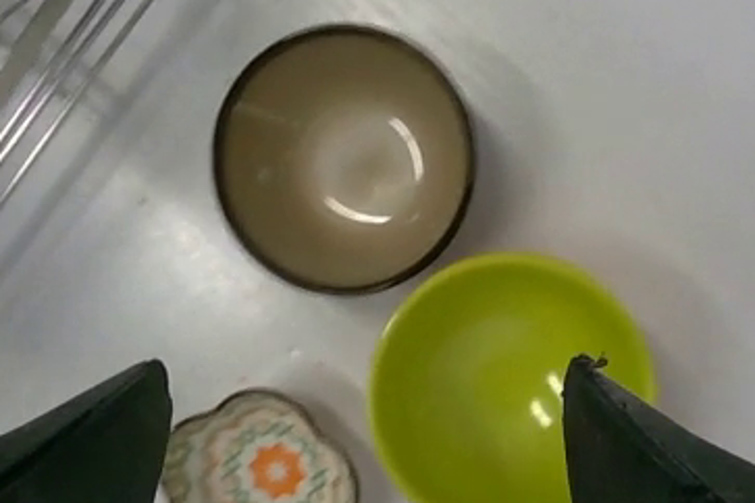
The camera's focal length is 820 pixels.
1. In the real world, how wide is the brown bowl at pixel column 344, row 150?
approximately 10.9 cm
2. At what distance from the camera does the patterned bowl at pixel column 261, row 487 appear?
approximately 41.2 cm
